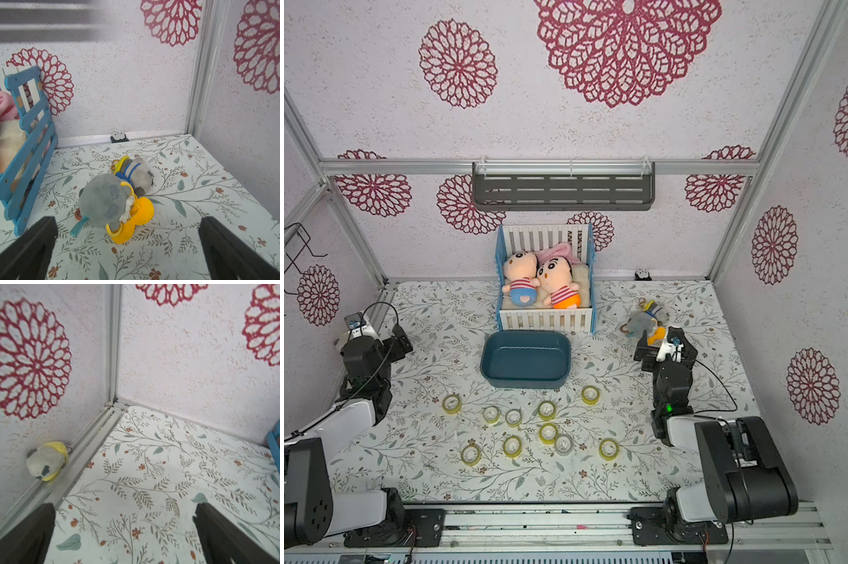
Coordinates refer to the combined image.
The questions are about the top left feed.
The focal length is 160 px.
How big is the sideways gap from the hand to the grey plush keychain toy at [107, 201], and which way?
Left 3.1 centimeters.
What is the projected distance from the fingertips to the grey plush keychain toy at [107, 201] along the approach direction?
10.2 centimeters.
